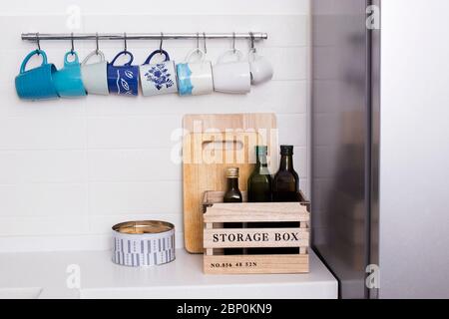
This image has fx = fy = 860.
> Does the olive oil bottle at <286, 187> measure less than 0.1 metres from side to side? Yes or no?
yes
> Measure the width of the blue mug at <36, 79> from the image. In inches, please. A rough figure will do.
~4 inches
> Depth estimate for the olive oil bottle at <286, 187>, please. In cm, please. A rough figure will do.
~223 centimetres
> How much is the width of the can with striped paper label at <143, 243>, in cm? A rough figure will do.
~16 centimetres
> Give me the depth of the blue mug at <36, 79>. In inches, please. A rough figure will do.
~88 inches
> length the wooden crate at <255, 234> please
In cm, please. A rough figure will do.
~25 centimetres
